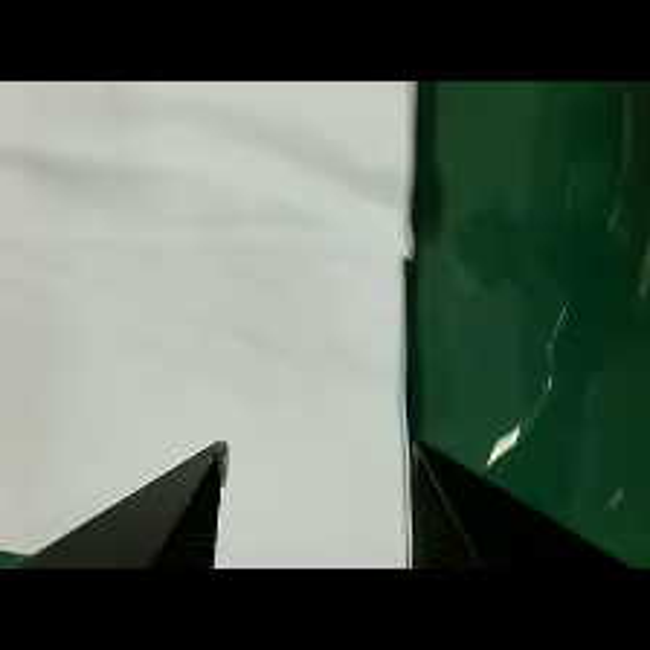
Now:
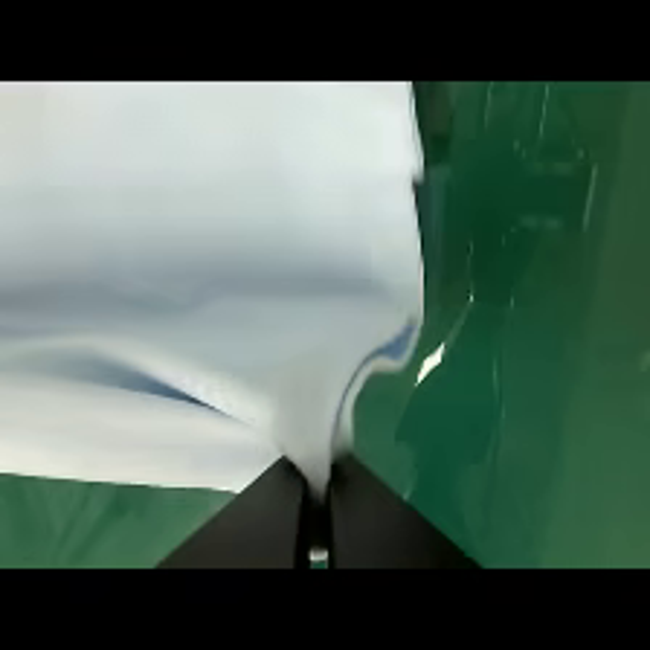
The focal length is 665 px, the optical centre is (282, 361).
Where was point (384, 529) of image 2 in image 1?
on the gripper
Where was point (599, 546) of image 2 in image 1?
out of view
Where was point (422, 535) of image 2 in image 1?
on the gripper
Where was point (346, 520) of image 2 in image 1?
on the gripper
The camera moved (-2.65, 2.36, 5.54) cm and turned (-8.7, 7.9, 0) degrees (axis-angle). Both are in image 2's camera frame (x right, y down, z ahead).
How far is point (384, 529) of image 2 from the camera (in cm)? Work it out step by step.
In image 1: it moves with the camera, so can't triangulate
Estimated depth ≈ 11.6 cm
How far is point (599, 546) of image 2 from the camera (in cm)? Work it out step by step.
In image 1: out of view, so can't triangulate
Estimated depth ≈ 30.5 cm
